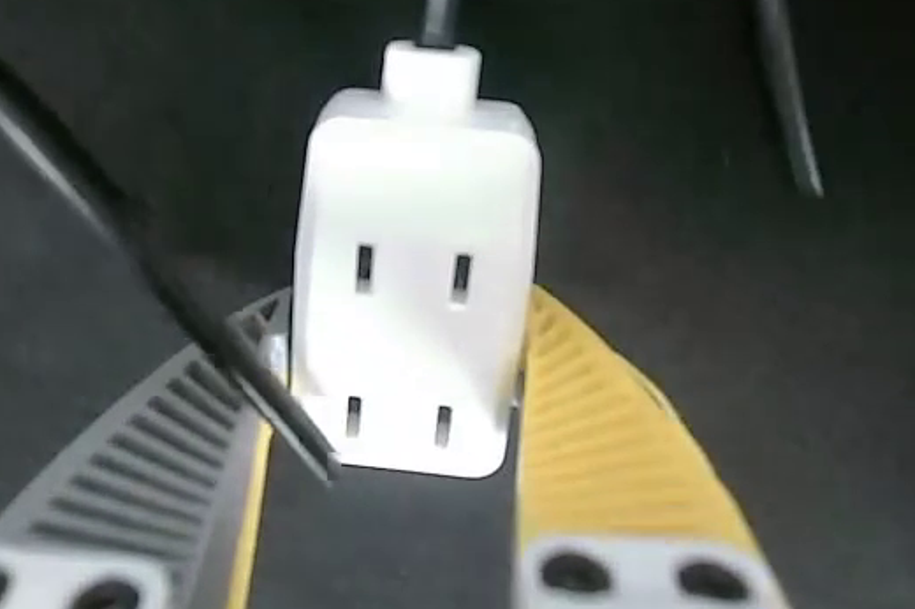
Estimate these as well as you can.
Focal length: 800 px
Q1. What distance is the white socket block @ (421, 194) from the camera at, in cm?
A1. 10.6 centimetres

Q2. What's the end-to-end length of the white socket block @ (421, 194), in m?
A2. 0.060 metres

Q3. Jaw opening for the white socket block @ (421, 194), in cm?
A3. 3.2 centimetres

